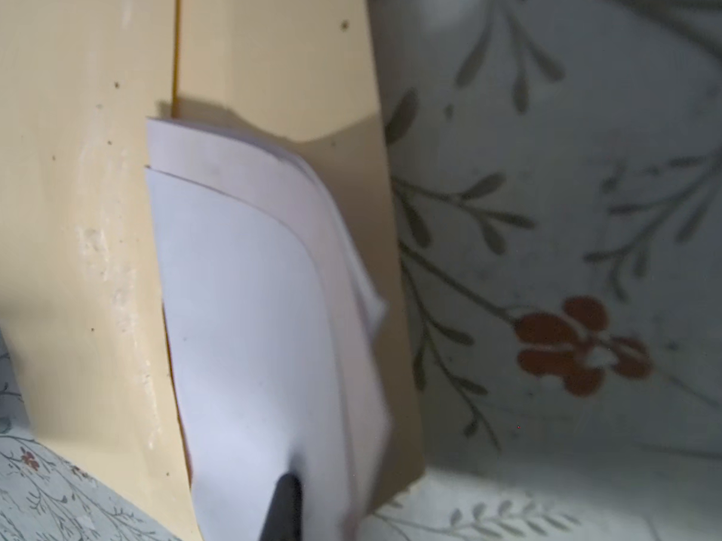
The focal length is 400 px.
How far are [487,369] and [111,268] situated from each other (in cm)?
9.9

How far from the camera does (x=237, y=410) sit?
0.10m

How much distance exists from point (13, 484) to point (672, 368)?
320 mm

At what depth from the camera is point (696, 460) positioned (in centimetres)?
7.6

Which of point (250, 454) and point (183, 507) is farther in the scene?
point (183, 507)

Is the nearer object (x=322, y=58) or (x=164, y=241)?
(x=322, y=58)

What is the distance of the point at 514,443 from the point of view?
0.286 ft

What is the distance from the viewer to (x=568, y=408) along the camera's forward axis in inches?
3.16

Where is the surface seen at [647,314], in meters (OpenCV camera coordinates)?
(0.043, 0.006, 0.069)

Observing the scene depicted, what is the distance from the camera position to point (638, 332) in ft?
0.23

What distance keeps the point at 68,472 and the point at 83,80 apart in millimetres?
183

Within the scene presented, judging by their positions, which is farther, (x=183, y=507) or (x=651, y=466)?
(x=183, y=507)

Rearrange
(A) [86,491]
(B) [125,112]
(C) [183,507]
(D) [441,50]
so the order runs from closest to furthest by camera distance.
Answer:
(D) [441,50] → (B) [125,112] → (C) [183,507] → (A) [86,491]

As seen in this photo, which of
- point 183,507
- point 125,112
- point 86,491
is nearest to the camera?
point 125,112

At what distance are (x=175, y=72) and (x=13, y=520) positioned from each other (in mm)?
336

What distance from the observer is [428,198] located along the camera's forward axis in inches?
2.86

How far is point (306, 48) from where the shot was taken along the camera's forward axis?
0.221 feet

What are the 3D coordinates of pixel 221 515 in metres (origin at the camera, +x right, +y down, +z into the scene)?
(-0.044, 0.071, 0.120)

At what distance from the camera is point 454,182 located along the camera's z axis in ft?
0.23

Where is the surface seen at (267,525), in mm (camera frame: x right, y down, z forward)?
(-19, 46, 76)

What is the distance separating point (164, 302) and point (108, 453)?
0.09 metres

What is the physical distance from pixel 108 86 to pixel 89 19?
0.49 inches

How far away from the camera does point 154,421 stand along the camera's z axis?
0.12 m
